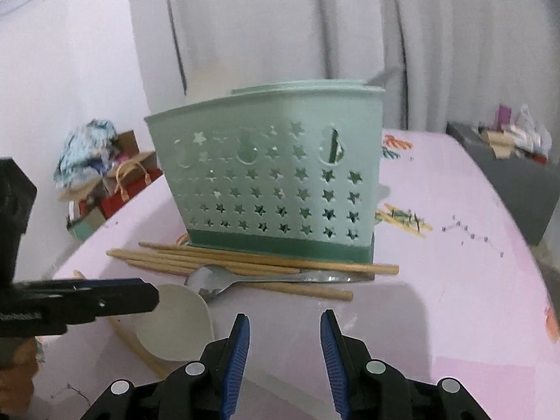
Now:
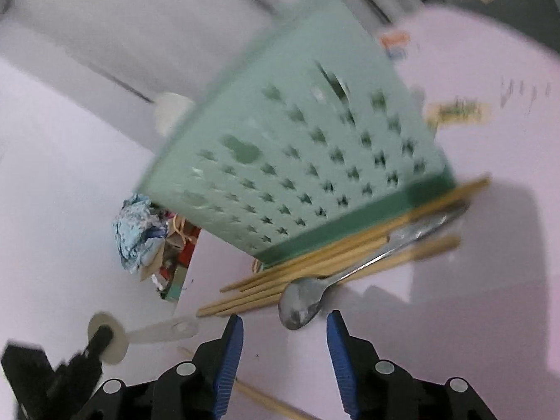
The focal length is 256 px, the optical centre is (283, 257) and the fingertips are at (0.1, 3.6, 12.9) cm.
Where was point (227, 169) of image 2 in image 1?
[224, 154]
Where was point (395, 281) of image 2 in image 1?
[290, 304]
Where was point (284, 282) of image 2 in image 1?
[200, 263]
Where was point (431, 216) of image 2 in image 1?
[340, 273]
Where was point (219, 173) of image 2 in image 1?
[216, 153]
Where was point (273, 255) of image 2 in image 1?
[204, 238]
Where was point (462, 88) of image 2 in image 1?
[419, 205]
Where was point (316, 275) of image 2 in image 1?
[231, 270]
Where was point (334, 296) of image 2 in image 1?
[236, 292]
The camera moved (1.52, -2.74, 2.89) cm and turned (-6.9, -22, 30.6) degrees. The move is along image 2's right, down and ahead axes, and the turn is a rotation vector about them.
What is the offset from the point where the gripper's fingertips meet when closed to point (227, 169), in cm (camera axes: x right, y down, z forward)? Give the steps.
Match in image 1: (224, 154)
Lens distortion: too large to triangulate
Depth by eye ≈ 12.5 cm
Right of the camera ≈ -2.9 cm
Down from the camera ≈ -4.6 cm
Offset = (right, down, depth) - fingertips = (-2.9, -4.6, 12.5) - (0.1, 3.6, 12.9) = (-3.0, -8.2, -0.4) cm
Between the fingers? no
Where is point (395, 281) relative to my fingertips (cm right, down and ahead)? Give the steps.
Match in image 1: (290, 304)
Lens distortion: small
With the camera's turn undone = (290, 304) rotated by (6.9, 22, -30.6) degrees = (407, 238)
Disparity in y = 238 - 281 = -43 px
Pixels from centre = 238 - 257 = -19 px
Depth = (focal length × move down - pixels from centre × move ahead) / disparity = (256 × (-2.74) - (-19) × 2.89) / (-43) = (-701.44 - (-54.91)) / (-43) = -646.53 / (-43) = 15.0 cm
Right of the camera ≈ 7.0 cm
Down from the camera ≈ 1.5 cm
Offset = (right, down, depth) - fingertips = (7.0, 1.5, 15.0) - (0.1, 3.6, 12.9) = (6.9, -2.1, 2.1) cm
Between the fingers? no
